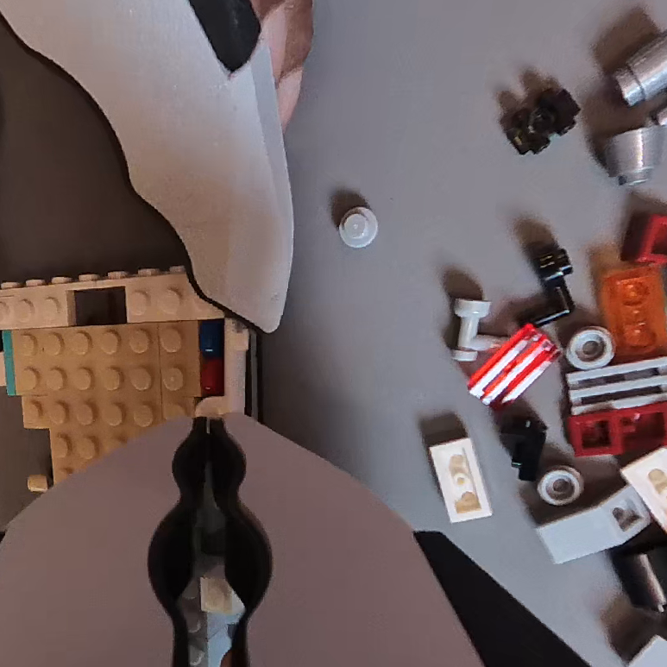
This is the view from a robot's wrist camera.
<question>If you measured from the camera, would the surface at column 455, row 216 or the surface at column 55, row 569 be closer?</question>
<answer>surface at column 55, row 569</answer>
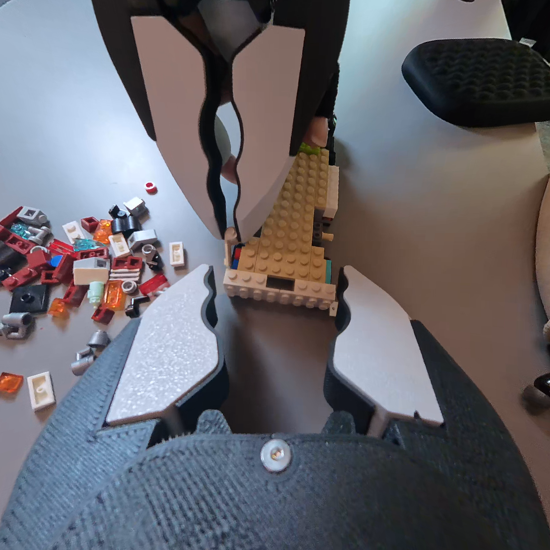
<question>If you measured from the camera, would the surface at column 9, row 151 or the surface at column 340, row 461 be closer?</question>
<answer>surface at column 340, row 461</answer>
